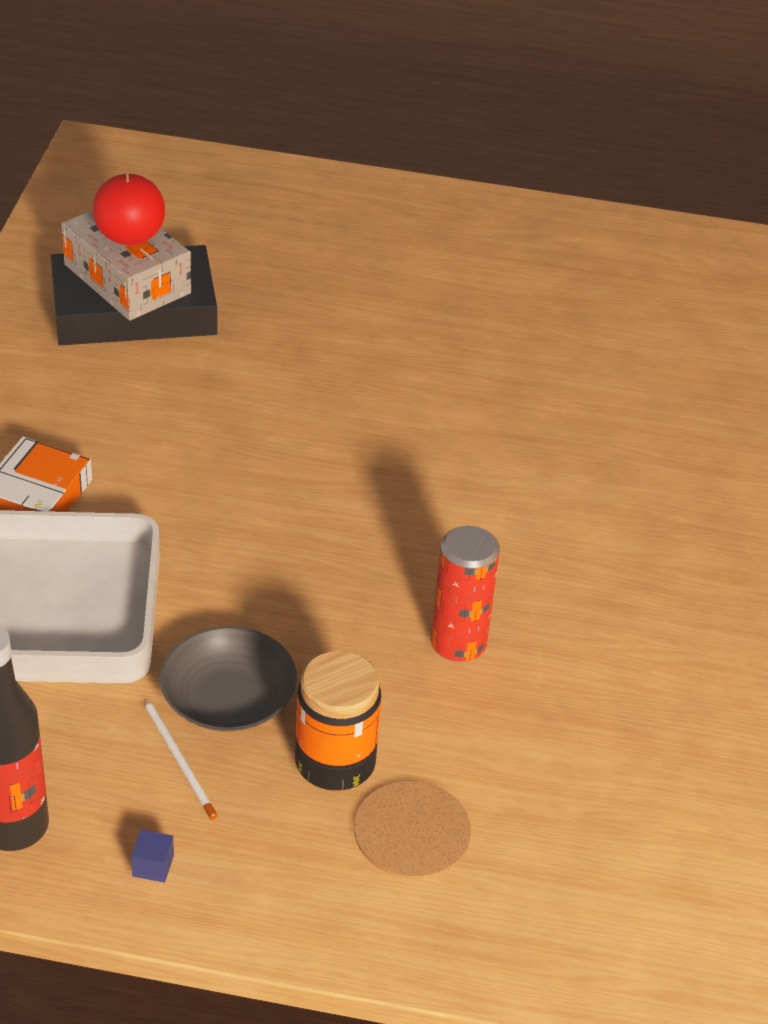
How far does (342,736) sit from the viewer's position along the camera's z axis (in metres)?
1.62

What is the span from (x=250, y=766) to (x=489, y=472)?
45.4cm

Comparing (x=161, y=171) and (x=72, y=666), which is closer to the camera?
(x=72, y=666)

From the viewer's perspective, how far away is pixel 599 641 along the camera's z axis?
1.82m

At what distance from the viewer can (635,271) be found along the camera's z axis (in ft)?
7.37

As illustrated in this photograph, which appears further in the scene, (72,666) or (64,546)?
(64,546)

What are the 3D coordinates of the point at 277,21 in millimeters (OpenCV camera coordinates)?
(-233, -1074, 4210)

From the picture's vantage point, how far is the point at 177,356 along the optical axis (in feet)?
6.85

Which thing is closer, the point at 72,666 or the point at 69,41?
the point at 72,666

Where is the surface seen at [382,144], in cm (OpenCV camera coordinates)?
(-0.3, -74.3, 388.6)

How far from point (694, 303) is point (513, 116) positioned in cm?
187.5

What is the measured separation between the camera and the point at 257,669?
5.786 feet

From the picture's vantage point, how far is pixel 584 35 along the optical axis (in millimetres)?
4240

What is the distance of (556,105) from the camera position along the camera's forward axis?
4027 mm

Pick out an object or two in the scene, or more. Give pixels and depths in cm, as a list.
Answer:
- bowl [228, 678]: 175.7 cm
- can [464, 593]: 172.3 cm

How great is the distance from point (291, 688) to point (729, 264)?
859 millimetres

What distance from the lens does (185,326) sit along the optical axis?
6.894 feet

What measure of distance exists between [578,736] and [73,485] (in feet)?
1.83
